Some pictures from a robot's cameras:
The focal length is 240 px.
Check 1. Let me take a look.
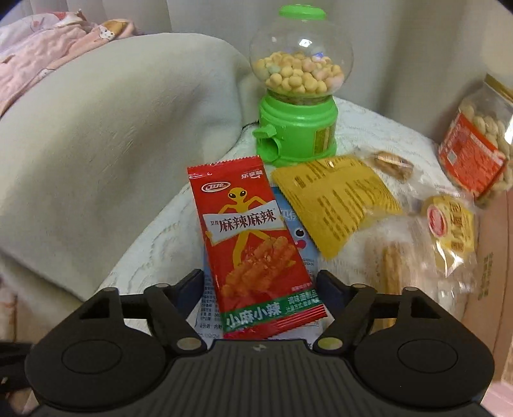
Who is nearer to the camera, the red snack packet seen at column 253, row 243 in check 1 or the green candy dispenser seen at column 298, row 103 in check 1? The red snack packet
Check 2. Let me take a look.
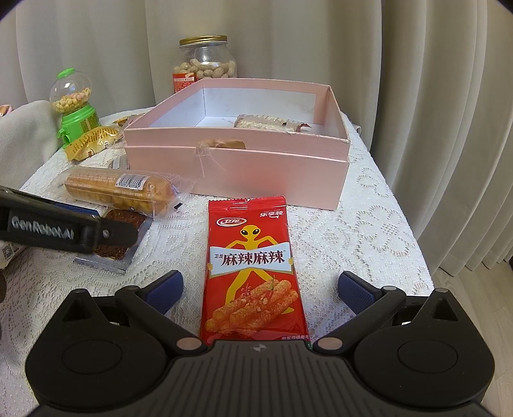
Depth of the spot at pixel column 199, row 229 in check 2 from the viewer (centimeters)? 18.7 centimetres
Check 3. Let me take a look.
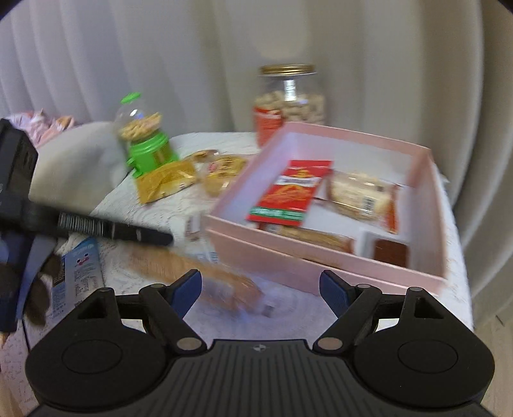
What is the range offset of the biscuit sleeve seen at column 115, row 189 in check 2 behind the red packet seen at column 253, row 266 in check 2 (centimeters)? 3.6 centimetres
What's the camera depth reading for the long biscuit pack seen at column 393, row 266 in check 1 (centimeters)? 12.9 centimetres
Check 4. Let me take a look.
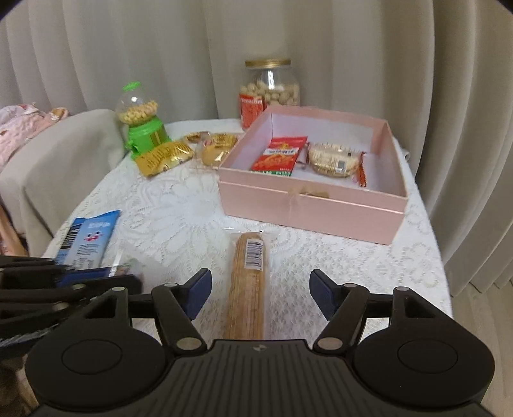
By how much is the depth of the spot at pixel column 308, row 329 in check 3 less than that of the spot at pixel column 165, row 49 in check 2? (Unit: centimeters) 18.9 centimetres
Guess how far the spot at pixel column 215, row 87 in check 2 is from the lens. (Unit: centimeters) 32.7 centimetres
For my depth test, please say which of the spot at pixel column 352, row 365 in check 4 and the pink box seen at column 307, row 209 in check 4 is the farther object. The pink box seen at column 307, row 209 in check 4
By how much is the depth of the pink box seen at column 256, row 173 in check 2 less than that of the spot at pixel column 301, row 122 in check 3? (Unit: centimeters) 15.2 centimetres
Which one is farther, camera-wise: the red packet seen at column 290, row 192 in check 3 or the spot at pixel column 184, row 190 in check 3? The spot at pixel column 184, row 190 in check 3
